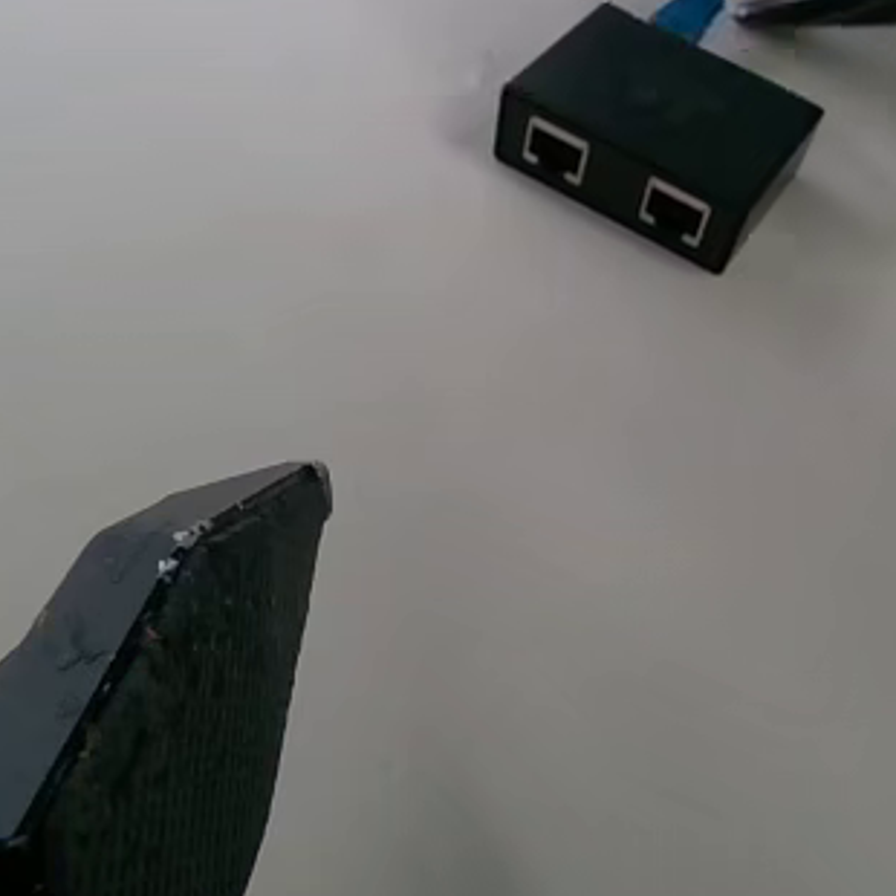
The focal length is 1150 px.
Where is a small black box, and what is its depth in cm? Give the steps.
Position in the image: (654, 137)
Edges: (528, 64), (776, 196)
Span in the image = √((776 − 528)² + (196 − 64)²) = 281 px
True span ≈ 5.5 cm
Depth = focal length × true span ÷ span in the image = 1150 × 5.5 ÷ 281 = 22.5 cm
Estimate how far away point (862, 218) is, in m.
0.24
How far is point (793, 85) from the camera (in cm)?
26.3
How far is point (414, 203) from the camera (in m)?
0.21
